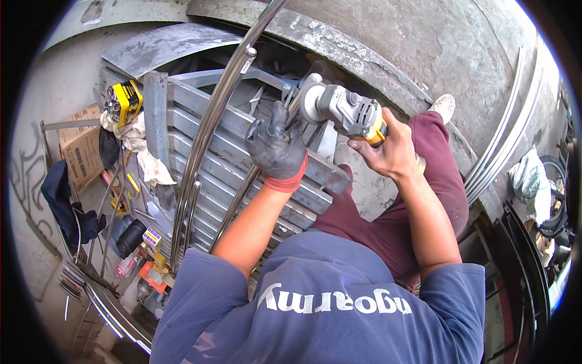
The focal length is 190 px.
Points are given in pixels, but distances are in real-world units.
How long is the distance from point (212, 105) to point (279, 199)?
24.7 centimetres

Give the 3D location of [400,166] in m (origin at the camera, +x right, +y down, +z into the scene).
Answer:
(0.186, -0.034, 0.294)

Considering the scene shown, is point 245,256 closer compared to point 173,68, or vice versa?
point 245,256

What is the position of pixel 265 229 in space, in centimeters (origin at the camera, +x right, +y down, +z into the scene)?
(-6.3, 8.9, 37.3)

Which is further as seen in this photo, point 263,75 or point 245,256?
point 263,75

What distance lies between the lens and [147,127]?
357 millimetres

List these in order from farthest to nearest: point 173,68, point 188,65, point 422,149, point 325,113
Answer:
point 188,65 → point 173,68 → point 422,149 → point 325,113

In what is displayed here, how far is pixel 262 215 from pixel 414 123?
67.1 centimetres

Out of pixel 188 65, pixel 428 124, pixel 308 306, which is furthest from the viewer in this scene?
pixel 188 65

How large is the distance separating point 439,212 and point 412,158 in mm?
126

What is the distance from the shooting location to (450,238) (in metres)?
0.27

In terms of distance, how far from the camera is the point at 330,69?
0.84 m

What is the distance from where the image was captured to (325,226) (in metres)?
0.55

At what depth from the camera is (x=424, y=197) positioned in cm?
29.3

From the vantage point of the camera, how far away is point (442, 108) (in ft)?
1.87

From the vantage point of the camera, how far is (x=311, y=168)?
0.40m

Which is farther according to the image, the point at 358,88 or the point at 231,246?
the point at 358,88

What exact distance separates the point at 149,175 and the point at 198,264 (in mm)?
318

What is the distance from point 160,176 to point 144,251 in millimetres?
1280

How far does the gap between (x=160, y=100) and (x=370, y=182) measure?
136.3cm

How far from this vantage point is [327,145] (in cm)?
53.7

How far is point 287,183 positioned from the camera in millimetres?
368

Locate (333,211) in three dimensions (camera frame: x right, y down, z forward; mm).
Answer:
(132, 86, 631)
